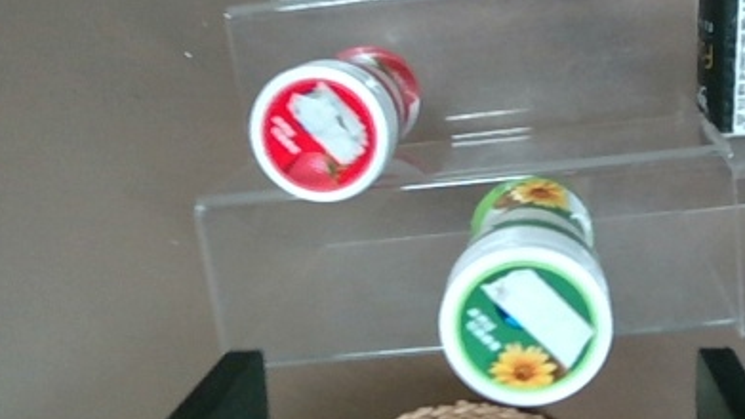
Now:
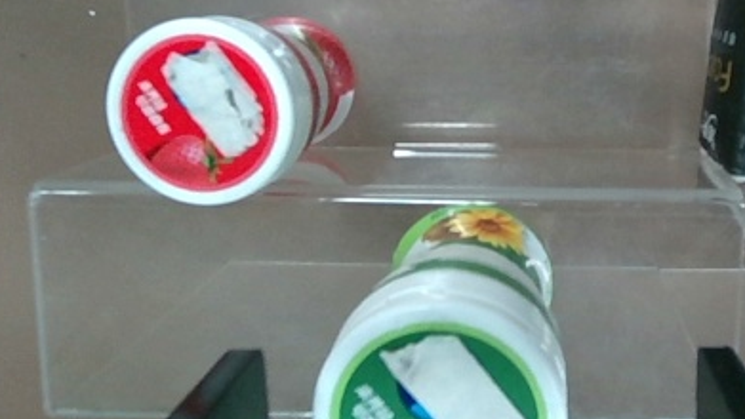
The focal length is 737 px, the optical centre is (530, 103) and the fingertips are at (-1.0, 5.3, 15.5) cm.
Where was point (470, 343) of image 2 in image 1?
[541, 272]
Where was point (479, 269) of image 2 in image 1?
[539, 224]
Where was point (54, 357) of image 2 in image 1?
[227, 325]
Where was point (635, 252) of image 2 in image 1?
[653, 200]
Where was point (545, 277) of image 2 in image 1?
[587, 226]
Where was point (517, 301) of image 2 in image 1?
[569, 243]
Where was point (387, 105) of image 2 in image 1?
[445, 106]
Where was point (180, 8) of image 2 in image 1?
[274, 50]
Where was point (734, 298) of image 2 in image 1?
[733, 227]
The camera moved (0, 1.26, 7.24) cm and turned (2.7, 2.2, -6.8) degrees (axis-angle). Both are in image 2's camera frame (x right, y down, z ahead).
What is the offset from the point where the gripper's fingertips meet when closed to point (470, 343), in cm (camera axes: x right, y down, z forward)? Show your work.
Match in image 1: (541, 272)
Lens distortion: small
Without the rotation = (541, 272) rotated by (-2.7, -2.2, 6.8) degrees = (490, 307)
Parallax in y = 307 − 343 = -36 px
Pixels from centre = 307 − 103 = 204 px
Depth = (focal length × move down − pixels from centre × move ahead) / parallax = (737 × 1.26 − 204 × 7.24) / (-36) = (928.62 − 1476.96) / (-36) = -548.34 / (-36) = 15.2 cm
Right of the camera = (x − centre x) × depth / focal length = (470 − 530) × 15.2 / 737 = -1.2 cm
Down from the camera = (y − centre y) × depth / focal length = (343 − 103) × 15.2 / 737 = 4.9 cm
Offset = (right, down, depth) − fingertips = (-1.2, 4.9, 15.2) − (-1.0, 5.3, 15.5) = (-0.2, -0.4, -0.3) cm
Between the fingers? yes
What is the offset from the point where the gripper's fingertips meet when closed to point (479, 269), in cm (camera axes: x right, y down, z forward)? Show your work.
Match in image 1: (539, 224)
Lens distortion: small
Without the rotation = (539, 224) rotated by (-2.7, -2.2, 6.8) degrees = (494, 259)
Parallax in x = 494 − 479 = 15 px
Pixels from centre = 494 − 530 = -36 px
Depth = (focal length × move right − pixels from centre × move ahead) / parallax = (737 × 0 − (-36) × 7.24) / 15 = (0 − (-260.64)) / 15 = 260.64 / 15 = 17.4 cm
Right of the camera = (x − centre x) × depth / focal length = (479 − 530) × 17.4 / 737 = -1.2 cm
Down from the camera = (y − centre y) × depth / focal length = (269 − 103) × 17.4 / 737 = 3.9 cm
Offset = (right, down, depth) − fingertips = (-1.2, 3.9, 17.4) − (-1.0, 5.3, 15.5) = (-0.2, -1.4, 1.9) cm
Between the fingers? no
